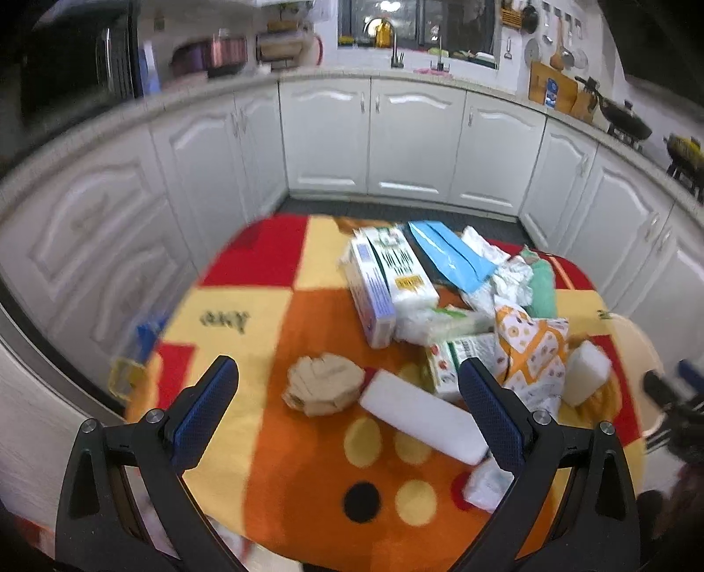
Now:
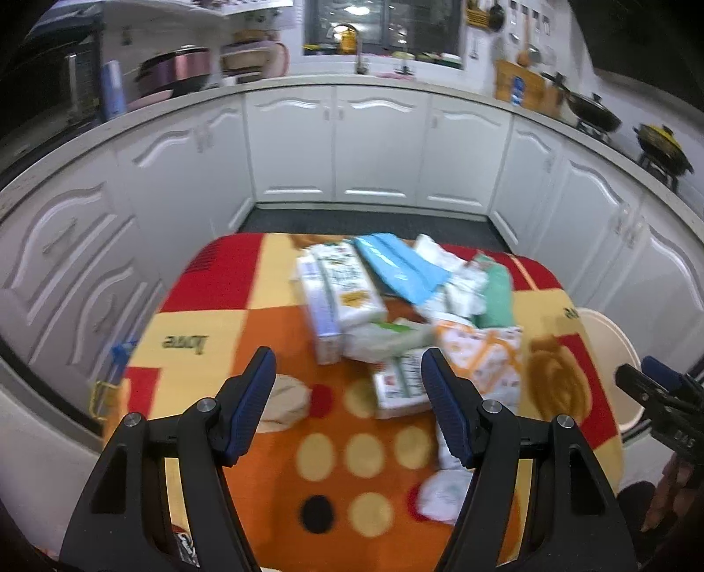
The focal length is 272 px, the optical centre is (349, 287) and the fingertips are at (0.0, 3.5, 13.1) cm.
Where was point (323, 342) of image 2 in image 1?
[379, 324]
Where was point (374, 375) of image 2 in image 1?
[429, 358]
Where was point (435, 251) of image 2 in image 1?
[481, 244]
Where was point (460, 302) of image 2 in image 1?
[507, 293]
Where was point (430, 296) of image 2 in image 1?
[479, 287]
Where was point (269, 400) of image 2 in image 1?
[320, 381]
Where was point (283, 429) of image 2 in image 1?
[333, 411]
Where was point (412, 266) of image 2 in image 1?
[462, 256]
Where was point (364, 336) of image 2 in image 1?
[420, 319]
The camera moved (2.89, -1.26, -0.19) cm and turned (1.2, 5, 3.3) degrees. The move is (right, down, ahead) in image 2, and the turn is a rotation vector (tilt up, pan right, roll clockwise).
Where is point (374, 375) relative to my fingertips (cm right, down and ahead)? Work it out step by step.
In image 1: (429, 358)
Lens distortion: too large to triangulate
Estimated depth: about 21.1 cm
Right of the camera: about 2.1 cm
Down from the camera: about 7.1 cm
From the fingertips = (right, down, depth) - fingertips = (2.1, 7.1, 21.1) - (0.0, 3.5, 13.1) = (2.1, 3.6, 8.0) cm
Between the fingers? no
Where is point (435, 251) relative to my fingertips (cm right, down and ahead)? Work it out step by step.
In image 1: (481, 244)
Lens distortion: too large to triangulate
Estimated depth: about 34.7 cm
Right of the camera: about 11.5 cm
Down from the camera: about -4.7 cm
From the fingertips = (right, down, depth) - fingertips = (11.5, -4.7, 34.7) - (0.0, 3.5, 13.1) = (11.5, -8.2, 21.6) cm
Between the fingers? no
